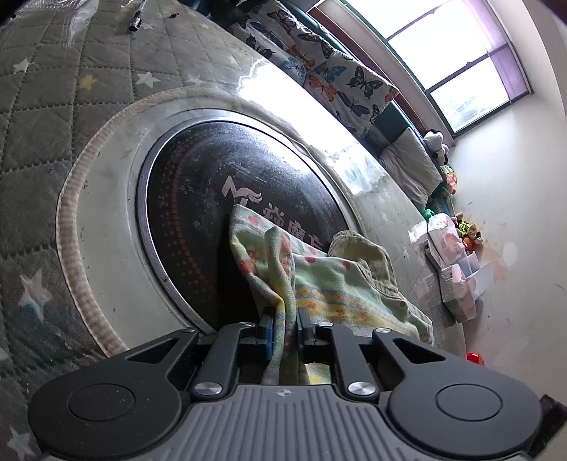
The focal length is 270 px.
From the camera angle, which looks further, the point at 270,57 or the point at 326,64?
the point at 326,64

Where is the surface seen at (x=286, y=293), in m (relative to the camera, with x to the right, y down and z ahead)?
(0.001, 0.026, 0.152)

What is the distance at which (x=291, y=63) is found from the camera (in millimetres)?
1316

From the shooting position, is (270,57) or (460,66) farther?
(460,66)

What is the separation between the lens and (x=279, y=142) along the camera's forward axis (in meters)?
0.29

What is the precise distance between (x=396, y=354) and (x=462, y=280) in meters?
0.53

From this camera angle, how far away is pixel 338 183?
1.132 feet

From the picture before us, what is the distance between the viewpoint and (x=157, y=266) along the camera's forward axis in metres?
0.14

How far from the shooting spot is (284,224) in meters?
0.24

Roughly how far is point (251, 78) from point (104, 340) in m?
0.36

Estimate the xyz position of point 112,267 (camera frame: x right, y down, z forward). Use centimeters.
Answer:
(-9.4, 1.0, 12.1)

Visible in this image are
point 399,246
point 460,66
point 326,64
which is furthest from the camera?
point 460,66

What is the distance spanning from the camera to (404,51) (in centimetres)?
189.6

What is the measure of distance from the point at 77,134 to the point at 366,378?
8.15 inches

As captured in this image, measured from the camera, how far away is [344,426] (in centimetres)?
4.7

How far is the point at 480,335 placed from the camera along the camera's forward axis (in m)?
1.43

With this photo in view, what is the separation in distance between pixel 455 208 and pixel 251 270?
8.510 feet

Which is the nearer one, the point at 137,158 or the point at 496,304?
the point at 137,158

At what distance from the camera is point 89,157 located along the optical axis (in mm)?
127

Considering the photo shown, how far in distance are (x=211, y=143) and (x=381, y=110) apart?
1835 mm

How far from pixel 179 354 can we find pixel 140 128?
0.17 meters

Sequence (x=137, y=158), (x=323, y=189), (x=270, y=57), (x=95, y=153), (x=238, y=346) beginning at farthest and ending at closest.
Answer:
(x=270, y=57) → (x=323, y=189) → (x=137, y=158) → (x=95, y=153) → (x=238, y=346)

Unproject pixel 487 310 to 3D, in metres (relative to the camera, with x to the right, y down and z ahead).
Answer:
(1.478, 0.450, 1.478)
